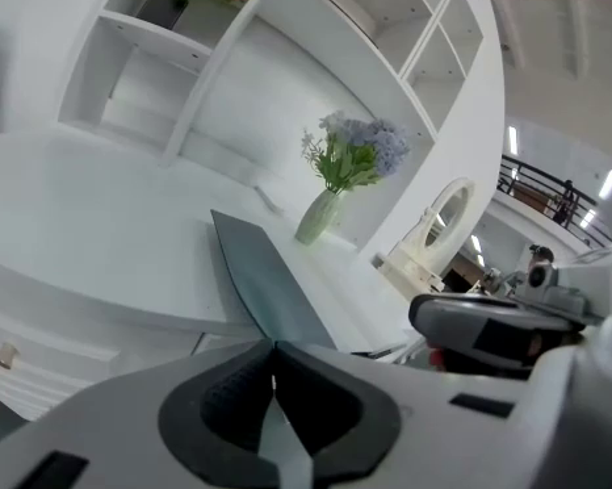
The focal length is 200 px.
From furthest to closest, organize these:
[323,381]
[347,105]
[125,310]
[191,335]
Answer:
[347,105], [191,335], [125,310], [323,381]

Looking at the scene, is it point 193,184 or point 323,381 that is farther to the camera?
point 193,184

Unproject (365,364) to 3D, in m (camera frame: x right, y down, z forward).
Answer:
(0.026, 0.050, 0.076)

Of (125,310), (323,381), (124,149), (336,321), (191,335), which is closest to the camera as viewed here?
(323,381)

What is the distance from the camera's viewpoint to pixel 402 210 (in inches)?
46.02

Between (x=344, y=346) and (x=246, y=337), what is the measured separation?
0.349 ft

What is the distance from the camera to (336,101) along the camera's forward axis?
25.63 inches

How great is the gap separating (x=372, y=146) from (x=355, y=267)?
12.52 inches

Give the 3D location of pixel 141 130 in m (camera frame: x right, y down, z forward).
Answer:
(-0.477, -0.347, 0.419)

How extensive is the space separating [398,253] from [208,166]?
1.234 metres

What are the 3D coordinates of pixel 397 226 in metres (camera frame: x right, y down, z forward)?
(0.577, -0.110, 1.229)

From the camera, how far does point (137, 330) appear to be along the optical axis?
0.345 ft

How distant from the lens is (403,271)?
1.194 meters

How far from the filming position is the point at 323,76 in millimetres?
580

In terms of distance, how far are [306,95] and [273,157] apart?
247 millimetres

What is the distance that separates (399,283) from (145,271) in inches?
49.35

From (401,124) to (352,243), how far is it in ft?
1.638

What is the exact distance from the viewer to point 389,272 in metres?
1.216

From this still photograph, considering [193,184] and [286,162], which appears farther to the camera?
[286,162]

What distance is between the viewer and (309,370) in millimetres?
77

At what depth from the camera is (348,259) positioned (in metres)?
0.574

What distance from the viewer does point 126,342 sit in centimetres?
10.6

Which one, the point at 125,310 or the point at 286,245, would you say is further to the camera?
the point at 286,245
